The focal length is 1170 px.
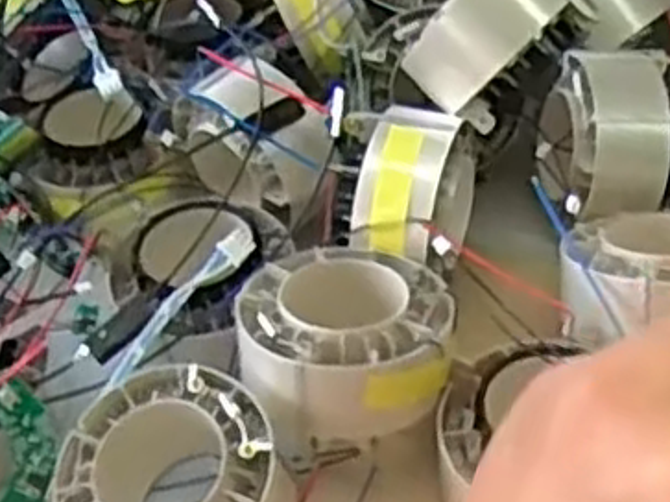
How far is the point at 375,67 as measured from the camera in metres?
0.452

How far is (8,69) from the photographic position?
1.578 feet

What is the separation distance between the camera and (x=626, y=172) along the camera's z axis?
1.310ft

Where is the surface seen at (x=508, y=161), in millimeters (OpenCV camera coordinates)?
(67, -35, 456)

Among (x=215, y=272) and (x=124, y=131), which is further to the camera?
(x=124, y=131)

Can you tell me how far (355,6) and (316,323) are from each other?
156 mm

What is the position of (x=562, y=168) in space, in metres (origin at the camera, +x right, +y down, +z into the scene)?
(0.079, -0.029, 0.410)

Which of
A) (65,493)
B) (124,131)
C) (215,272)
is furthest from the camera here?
(124,131)

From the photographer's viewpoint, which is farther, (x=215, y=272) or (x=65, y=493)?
(x=215, y=272)

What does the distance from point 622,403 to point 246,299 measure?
0.160 metres

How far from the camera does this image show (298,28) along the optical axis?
466 millimetres

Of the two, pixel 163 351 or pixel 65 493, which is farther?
pixel 163 351

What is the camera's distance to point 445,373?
1.164ft

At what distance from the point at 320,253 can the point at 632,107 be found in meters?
0.118

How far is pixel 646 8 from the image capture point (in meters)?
0.445

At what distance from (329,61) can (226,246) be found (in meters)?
0.131

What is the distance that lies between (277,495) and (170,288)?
7.7 cm

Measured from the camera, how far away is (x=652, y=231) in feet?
1.238

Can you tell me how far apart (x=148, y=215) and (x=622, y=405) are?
22.6 centimetres

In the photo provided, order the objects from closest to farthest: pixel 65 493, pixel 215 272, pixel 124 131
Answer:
pixel 65 493
pixel 215 272
pixel 124 131

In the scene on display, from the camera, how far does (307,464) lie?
0.368m

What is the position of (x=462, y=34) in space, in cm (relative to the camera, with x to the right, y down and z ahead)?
(4.3, -7.3, 39.5)

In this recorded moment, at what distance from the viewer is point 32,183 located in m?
0.448
